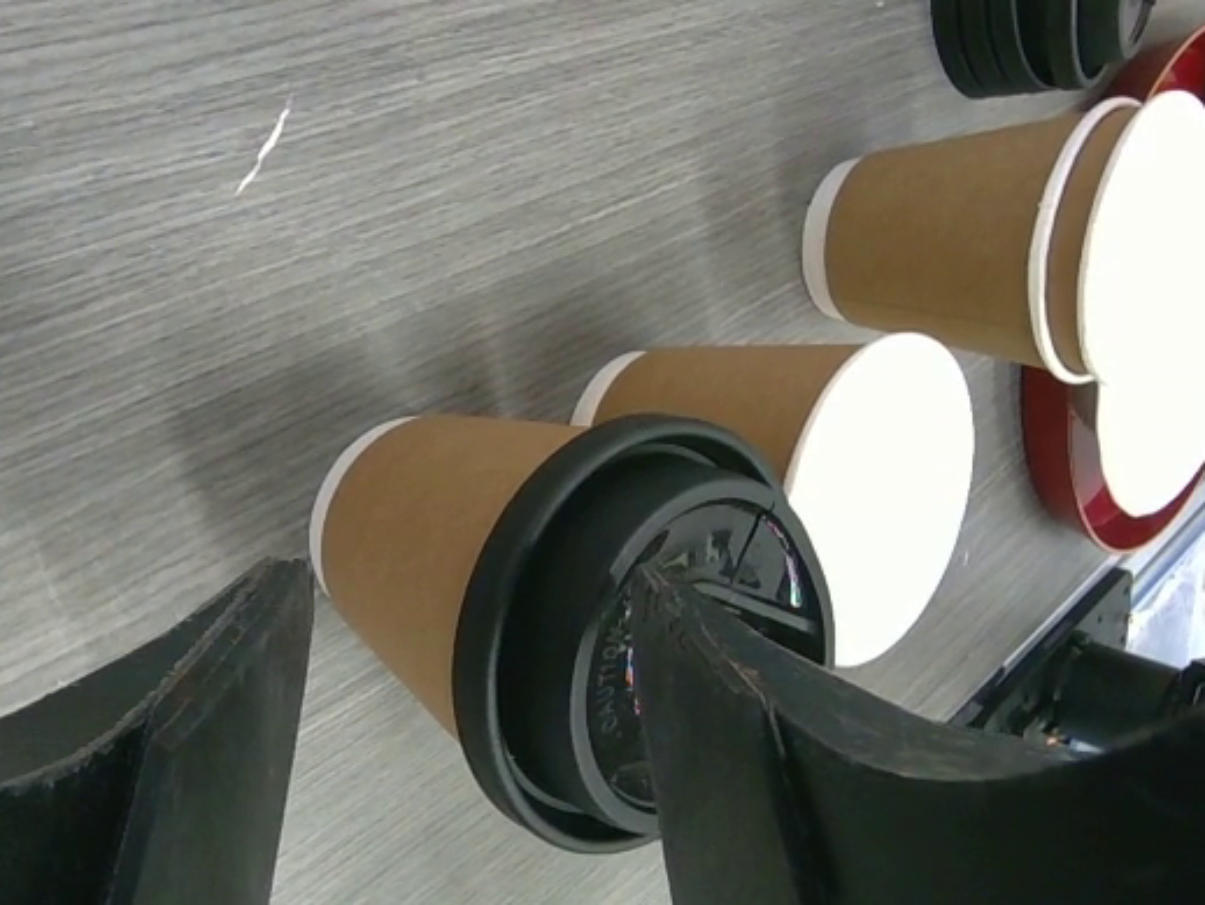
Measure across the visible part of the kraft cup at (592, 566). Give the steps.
Real size ≈ 8.1 cm
Edge pixels: (425, 703), (742, 445)
Apparent size = √((742 − 425)² + (703 − 445)²) = 409 px
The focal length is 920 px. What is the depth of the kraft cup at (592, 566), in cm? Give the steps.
Depth = focal length × real size / apparent size = 920 × 8.1 / 409 = 18.2 cm
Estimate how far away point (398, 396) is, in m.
0.248
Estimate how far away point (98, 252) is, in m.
0.196
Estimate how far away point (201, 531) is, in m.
0.223
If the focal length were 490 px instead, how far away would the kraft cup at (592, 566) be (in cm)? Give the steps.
Depth = focal length × real size / apparent size = 490 × 8.1 / 409 = 9.7 cm
